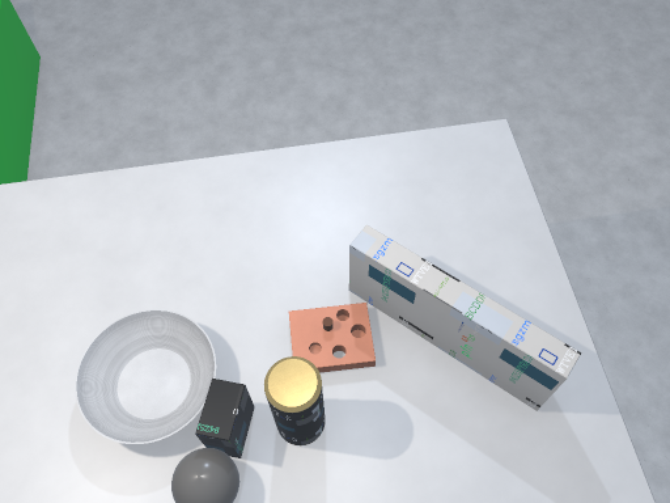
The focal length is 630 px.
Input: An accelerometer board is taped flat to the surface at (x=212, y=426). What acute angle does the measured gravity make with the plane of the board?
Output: ~90 deg.
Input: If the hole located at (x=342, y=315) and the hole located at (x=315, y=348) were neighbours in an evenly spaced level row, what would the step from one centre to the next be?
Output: ~5 centimetres.
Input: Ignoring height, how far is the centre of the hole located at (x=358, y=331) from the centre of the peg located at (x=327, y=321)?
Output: ~4 centimetres.
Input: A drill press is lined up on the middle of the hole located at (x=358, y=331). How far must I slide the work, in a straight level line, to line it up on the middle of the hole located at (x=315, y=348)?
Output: ~5 centimetres.
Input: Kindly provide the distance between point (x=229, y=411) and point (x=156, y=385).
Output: ~13 centimetres.
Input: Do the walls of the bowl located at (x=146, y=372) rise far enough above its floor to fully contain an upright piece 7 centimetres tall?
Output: No.
